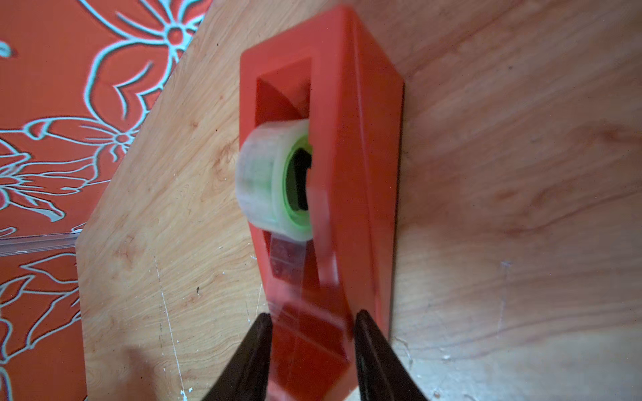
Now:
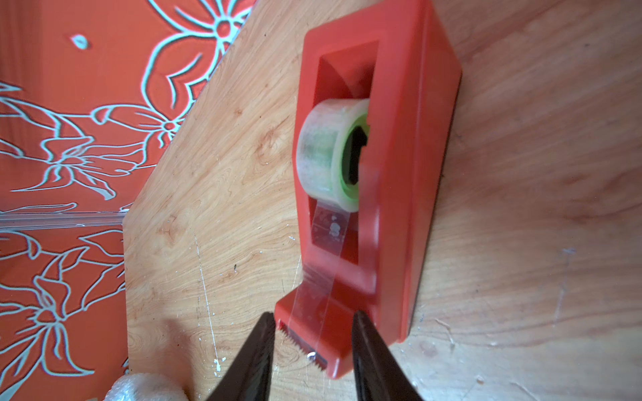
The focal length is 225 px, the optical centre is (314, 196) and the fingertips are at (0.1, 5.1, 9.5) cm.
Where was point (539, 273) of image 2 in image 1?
[483, 286]
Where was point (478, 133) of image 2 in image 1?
[423, 150]
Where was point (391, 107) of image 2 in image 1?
[330, 128]
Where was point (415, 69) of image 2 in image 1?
[350, 93]
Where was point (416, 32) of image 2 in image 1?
[347, 55]
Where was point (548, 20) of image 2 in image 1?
[477, 42]
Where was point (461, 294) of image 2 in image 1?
[416, 310]
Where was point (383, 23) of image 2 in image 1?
[314, 43]
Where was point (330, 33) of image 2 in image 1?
[265, 52]
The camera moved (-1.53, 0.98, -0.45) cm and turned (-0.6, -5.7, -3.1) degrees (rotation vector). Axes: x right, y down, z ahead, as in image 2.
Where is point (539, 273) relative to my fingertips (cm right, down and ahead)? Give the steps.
Same point in image 1: (483, 286)
Lens distortion: small
Without the rotation = (483, 286) rotated by (0.6, 5.7, 3.1) degrees = (514, 301)
Shift in y = 301 - 273 = 28 px
Pixels from centre = 301 - 196 = 105 px
Depth = (focal length × move down - pixels from centre × move ahead) / shift = (225 × 0.98 - 105 × (-0.45)) / 28 = (220.5 - (-47.25)) / 28 = 267.75 / 28 = 9.6 cm
Right of the camera ≈ 9.7 cm
Down from the camera ≈ 3.1 cm
Offset = (right, down, depth) - fingertips = (9.7, 3.1, 9.6) - (0.1, 5.1, 9.5) = (9.6, -2.0, 0.1) cm
If I closed now, would that point be between the fingertips? no
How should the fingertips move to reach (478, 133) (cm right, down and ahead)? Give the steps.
Same point in image 1: (423, 150)
Lens distortion: small
Without the rotation = (423, 150) rotated by (0.6, 5.7, 3.1) degrees = (455, 152)
Shift in x = 455 - 478 = -23 px
Pixels from centre = 455 - 314 = 141 px
Depth = (focal length × move right - pixels from centre × move ahead) / shift = (225 × (-1.53) - 141 × (-0.45)) / (-23) = (-344.25 - (-63.45)) / (-23) = -280.8 / (-23) = 12.2 cm
Right of the camera ≈ 8.9 cm
Down from the camera ≈ -3.2 cm
Offset = (right, down, depth) - fingertips = (8.9, -3.2, 12.2) - (0.1, 5.1, 9.5) = (8.8, -8.3, 2.7) cm
If I closed now, would that point be between the fingertips? no
